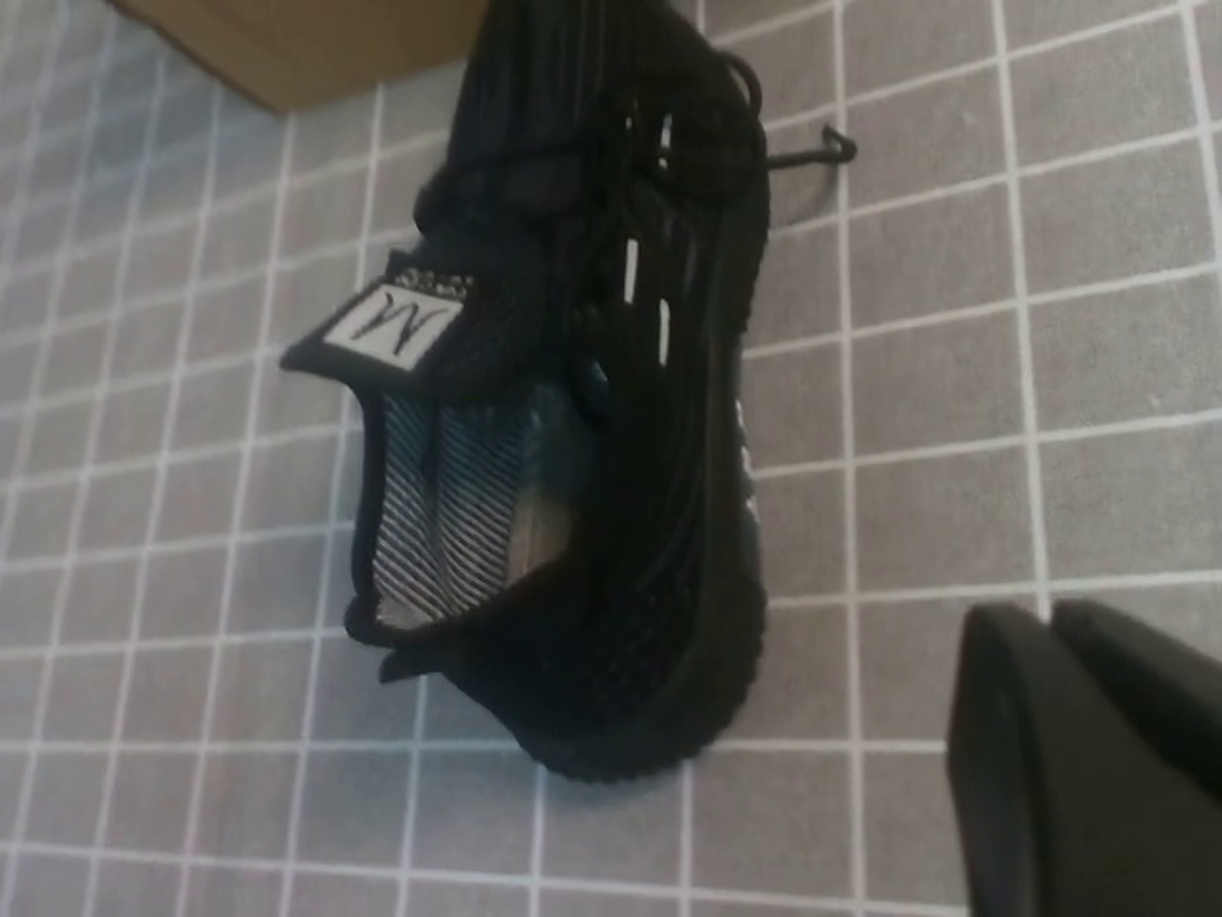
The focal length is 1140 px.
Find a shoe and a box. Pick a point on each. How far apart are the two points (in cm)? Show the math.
Shoe: at (621, 201), depth: about 32.0 cm
Box: at (294, 56), depth: about 45.3 cm
Difference in the image plane: about 15.2 cm
Depth difference = 45.3 - 32.0 = 13.3 cm
Distance = sqrt(difference in the image plane^2 + depth difference^2) = sqrt(15.2^2 + 13.3^2) = 20.2 cm
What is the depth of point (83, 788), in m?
0.443
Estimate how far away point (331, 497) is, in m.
0.421
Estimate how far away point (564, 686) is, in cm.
29.0
